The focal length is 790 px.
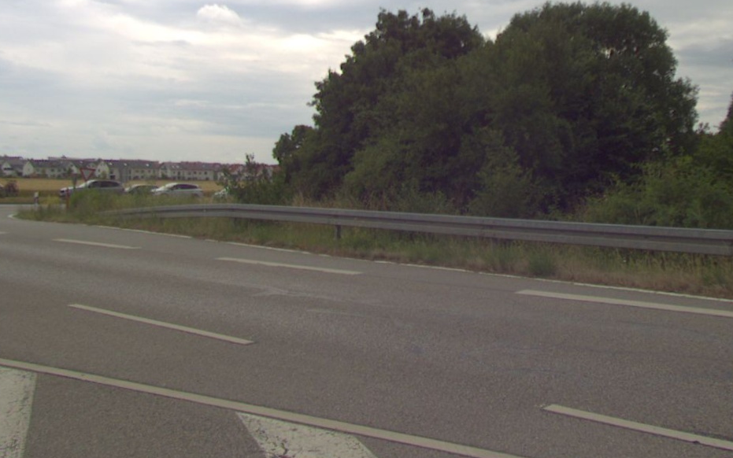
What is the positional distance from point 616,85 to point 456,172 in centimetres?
738

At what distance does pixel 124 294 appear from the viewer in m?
9.87

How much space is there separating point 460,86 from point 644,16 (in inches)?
488

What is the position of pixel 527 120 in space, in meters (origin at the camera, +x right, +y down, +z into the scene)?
(3.99, -2.63, 19.24)

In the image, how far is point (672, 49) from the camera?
32.0 metres

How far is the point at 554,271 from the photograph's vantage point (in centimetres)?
1082

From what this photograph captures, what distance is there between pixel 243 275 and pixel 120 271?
6.74ft

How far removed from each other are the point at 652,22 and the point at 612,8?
2701mm

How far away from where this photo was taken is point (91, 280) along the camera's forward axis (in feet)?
36.6

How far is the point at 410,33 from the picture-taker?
34670 mm

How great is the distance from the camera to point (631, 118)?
23776 mm

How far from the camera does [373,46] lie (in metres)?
36.0

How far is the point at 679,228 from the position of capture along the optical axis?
39.4 feet

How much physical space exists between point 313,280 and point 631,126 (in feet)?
52.0

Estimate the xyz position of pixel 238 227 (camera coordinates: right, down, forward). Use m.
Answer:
(-3.00, -0.04, 18.71)

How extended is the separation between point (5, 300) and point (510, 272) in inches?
259

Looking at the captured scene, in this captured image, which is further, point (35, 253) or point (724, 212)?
point (35, 253)

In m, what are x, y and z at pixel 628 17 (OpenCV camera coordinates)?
(10.76, -8.43, 31.50)

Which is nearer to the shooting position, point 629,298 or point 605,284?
point 629,298

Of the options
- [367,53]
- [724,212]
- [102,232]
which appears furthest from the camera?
[367,53]

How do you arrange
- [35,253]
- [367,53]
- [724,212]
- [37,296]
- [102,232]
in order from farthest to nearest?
[367,53] → [102,232] → [35,253] → [724,212] → [37,296]

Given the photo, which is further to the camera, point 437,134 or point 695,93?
point 695,93

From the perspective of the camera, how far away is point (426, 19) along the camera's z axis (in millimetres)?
36724
